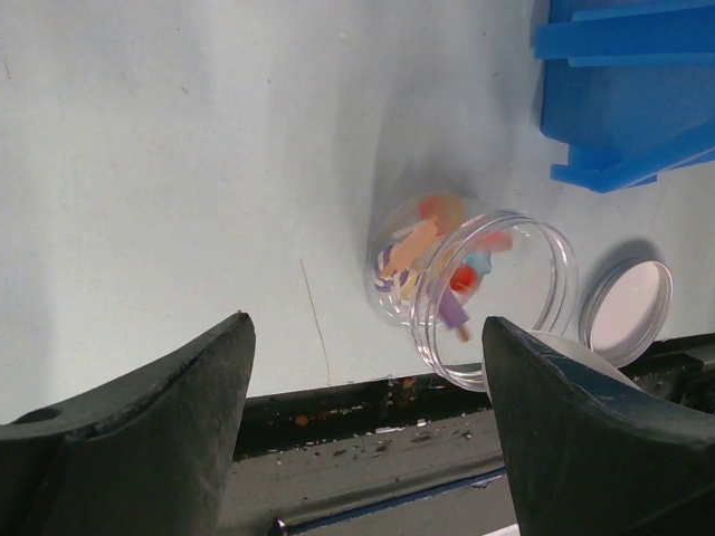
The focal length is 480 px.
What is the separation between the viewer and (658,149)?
191 millimetres

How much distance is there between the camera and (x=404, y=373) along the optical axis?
0.923 feet

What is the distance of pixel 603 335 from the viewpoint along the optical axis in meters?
0.347

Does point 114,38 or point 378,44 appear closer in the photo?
point 114,38

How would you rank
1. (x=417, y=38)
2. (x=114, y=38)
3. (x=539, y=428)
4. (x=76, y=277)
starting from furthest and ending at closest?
(x=417, y=38) → (x=76, y=277) → (x=114, y=38) → (x=539, y=428)

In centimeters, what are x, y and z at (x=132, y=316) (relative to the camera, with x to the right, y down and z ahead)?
(-9.5, 2.1, 20.4)

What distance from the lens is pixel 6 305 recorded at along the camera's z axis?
183mm

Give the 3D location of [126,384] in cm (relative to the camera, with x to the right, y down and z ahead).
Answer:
(-4.4, 2.2, 9.3)

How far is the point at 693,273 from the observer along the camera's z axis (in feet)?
1.235

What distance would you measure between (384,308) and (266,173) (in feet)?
0.317

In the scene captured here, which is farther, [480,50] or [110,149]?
[480,50]

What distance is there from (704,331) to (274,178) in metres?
0.415

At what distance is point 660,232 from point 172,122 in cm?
33.1

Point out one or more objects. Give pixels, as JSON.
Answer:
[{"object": "jar", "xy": [488, 293]}]

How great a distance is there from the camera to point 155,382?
93mm

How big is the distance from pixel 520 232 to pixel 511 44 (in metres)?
0.104

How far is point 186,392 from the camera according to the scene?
9.8 cm

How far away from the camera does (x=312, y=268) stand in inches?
9.14
